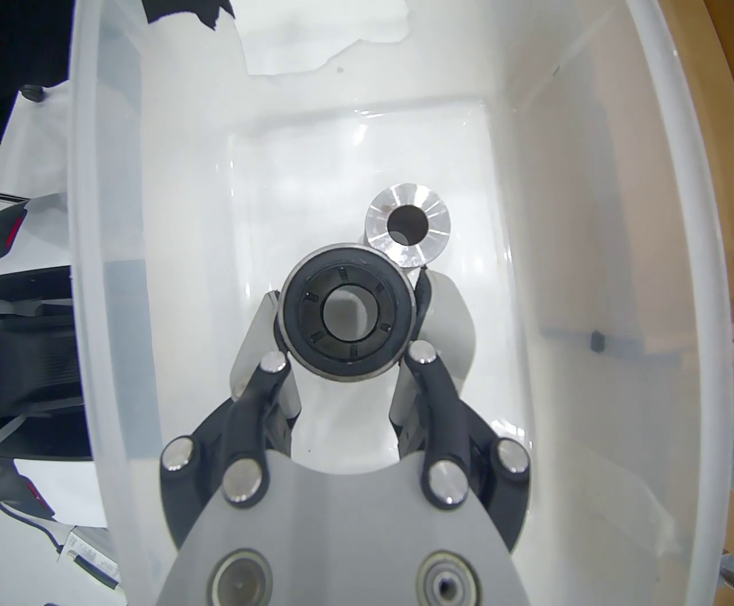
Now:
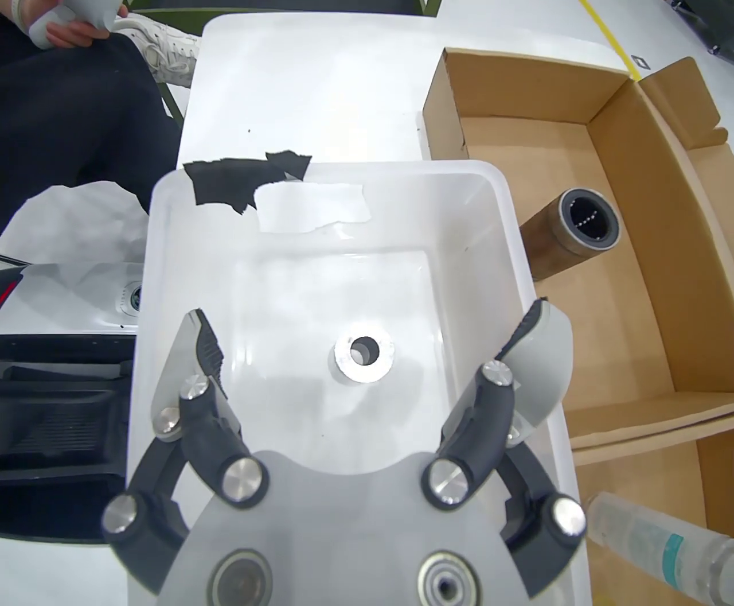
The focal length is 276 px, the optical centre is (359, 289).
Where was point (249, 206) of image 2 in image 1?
[222, 12]
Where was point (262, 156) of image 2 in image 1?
out of view
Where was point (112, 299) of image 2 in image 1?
[119, 222]
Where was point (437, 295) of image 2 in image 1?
[497, 164]
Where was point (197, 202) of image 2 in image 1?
[149, 16]
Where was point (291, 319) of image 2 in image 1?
[306, 205]
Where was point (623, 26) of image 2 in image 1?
out of view
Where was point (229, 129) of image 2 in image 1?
out of view
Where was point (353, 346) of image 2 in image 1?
[391, 224]
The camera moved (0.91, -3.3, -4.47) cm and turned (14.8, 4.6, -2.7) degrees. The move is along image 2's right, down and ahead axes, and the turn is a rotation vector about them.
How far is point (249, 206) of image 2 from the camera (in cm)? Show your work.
Match in image 1: (222, 12)
Lens distortion: too large to triangulate
Estimated depth ≈ 17.0 cm
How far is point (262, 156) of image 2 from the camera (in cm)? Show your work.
Match in image 1: out of view, so can't triangulate
Estimated depth ≈ 26.5 cm
